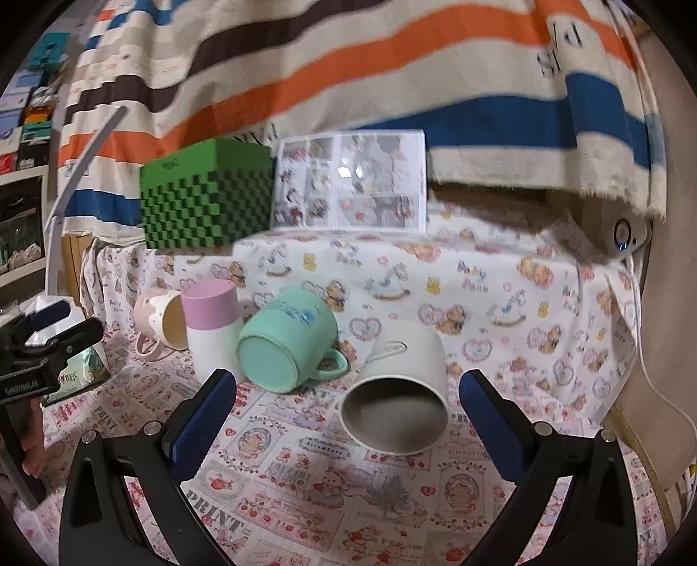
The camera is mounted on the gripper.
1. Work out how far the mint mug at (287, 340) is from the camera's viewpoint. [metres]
0.237m
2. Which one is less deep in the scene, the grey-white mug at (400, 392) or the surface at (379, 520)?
the surface at (379, 520)
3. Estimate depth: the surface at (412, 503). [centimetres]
14.4cm
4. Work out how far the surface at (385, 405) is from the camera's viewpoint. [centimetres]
22.6cm
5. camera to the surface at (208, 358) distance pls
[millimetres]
253mm
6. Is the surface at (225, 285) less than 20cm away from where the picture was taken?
no
